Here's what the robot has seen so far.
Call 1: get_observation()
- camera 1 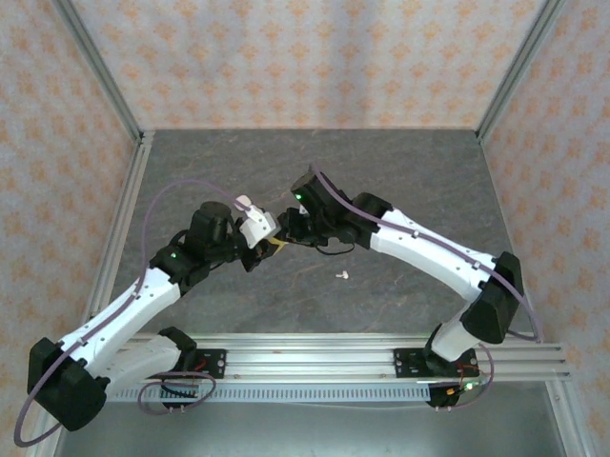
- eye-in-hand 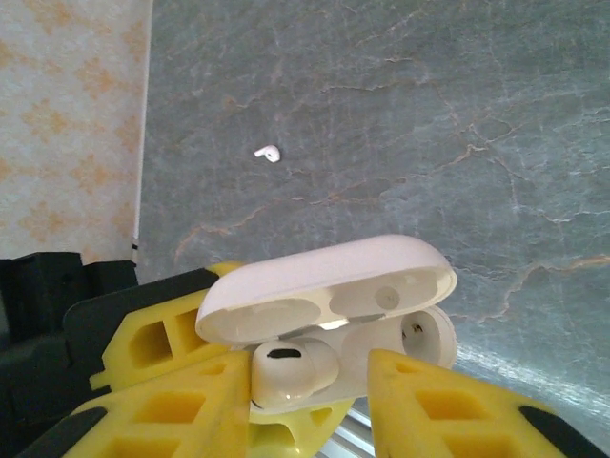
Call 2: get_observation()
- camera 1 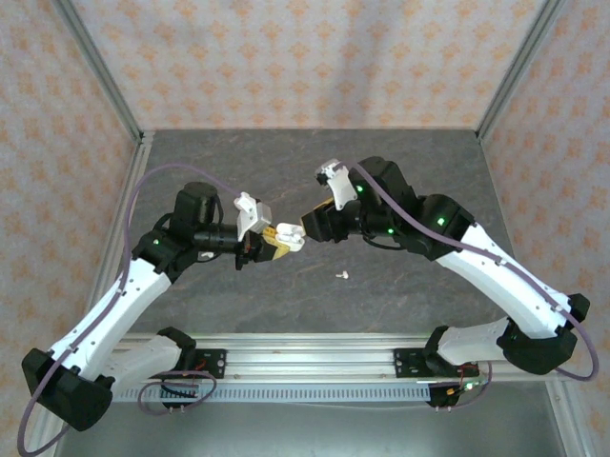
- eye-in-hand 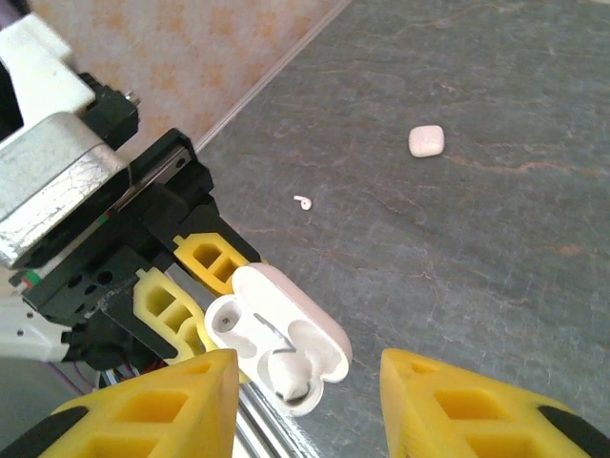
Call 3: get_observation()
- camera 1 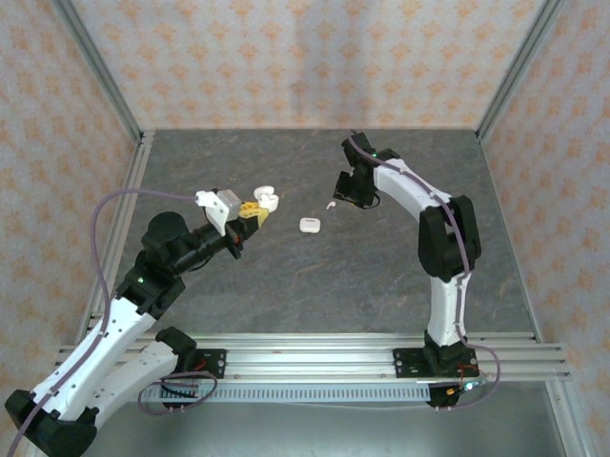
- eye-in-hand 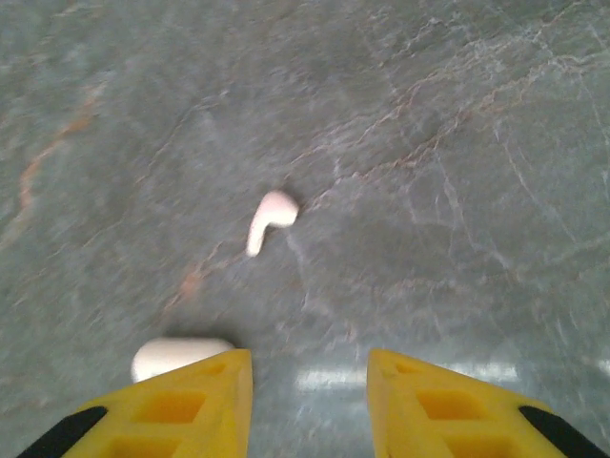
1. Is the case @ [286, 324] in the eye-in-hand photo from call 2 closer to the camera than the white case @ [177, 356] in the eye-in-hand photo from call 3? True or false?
true
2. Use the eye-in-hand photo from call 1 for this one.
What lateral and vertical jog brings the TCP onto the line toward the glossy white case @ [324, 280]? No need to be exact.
0 cm right / 3 cm up
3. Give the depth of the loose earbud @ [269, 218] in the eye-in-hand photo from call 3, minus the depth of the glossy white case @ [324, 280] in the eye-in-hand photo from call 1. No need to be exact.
8 cm
